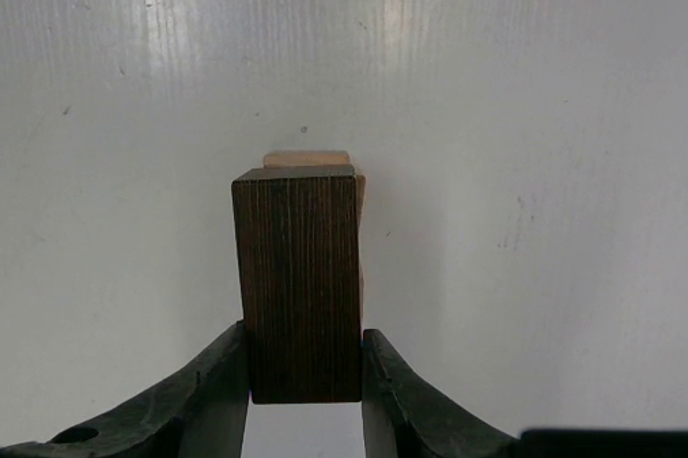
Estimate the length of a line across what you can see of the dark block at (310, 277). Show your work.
Real size ≈ 3.0 cm
Endpoints: (239, 277), (360, 277)
Size in the image = 360 - 239 = 121 px
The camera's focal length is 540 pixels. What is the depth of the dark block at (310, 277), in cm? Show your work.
Depth = focal length × real size / size in the image = 540 × 3.0 / 121 = 13.4 cm
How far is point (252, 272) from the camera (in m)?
0.13
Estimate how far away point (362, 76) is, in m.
0.24
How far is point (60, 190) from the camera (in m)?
0.26
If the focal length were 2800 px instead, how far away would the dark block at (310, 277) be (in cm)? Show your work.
Depth = focal length × real size / size in the image = 2800 × 3.0 / 121 = 69.4 cm
